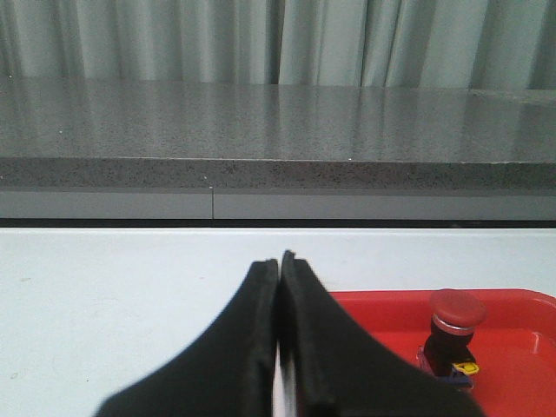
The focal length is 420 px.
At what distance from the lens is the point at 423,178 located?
0.556 metres

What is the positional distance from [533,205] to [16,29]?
3.810ft

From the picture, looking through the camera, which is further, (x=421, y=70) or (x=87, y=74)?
(x=421, y=70)

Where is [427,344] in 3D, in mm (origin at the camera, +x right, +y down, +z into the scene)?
(113, 118, 326)

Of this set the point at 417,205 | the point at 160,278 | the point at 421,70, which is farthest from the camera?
the point at 421,70

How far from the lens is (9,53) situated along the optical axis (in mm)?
1090

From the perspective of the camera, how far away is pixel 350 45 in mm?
1146

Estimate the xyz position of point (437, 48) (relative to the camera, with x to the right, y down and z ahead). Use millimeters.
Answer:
(445, -395, 1203)

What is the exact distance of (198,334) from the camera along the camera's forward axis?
0.378 metres

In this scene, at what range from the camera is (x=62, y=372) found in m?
0.339

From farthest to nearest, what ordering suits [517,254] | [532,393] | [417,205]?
[417,205]
[517,254]
[532,393]

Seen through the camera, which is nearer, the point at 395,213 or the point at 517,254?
the point at 517,254

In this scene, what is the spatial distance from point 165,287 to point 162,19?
84.6cm

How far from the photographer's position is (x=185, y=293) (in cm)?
43.9

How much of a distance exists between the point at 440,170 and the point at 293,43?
72.0cm

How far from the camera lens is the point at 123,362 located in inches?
13.81

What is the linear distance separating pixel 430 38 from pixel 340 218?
32.64 inches

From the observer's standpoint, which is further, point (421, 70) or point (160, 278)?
point (421, 70)

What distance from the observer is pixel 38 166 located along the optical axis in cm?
53.0

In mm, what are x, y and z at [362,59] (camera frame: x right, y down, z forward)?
(232, -358, 1180)

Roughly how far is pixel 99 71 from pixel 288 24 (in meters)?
0.502

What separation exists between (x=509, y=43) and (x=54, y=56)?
1.229 meters

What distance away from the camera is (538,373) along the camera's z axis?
353 mm
